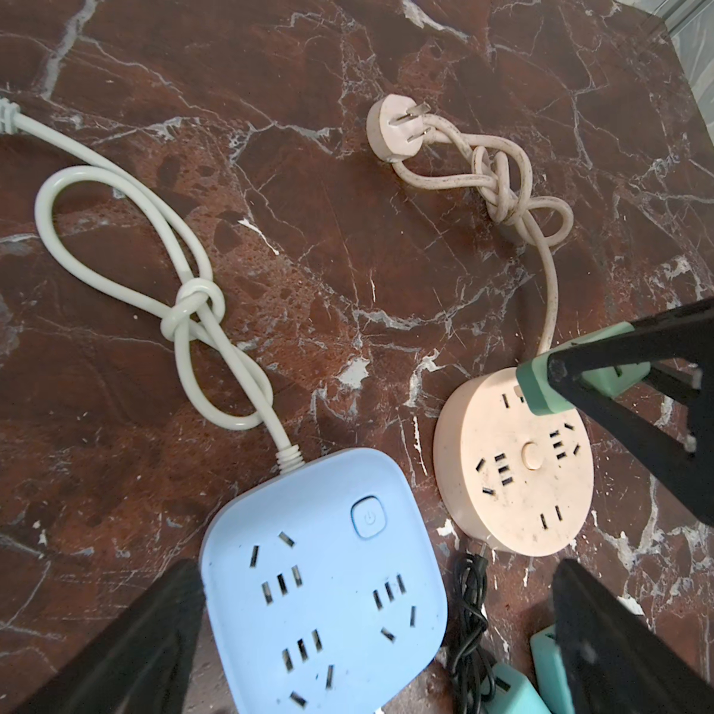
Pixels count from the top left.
### Suppose the robot picks up the round pink power strip at (514,470), then the blue power strip at (304,617). Which way does its hand move between the picks, right or left?
A) left
B) right
A) left

### When adding a border on one side to centre the round pink power strip at (514,470), which side is left without a border, right or left?
A) right
B) left
B) left

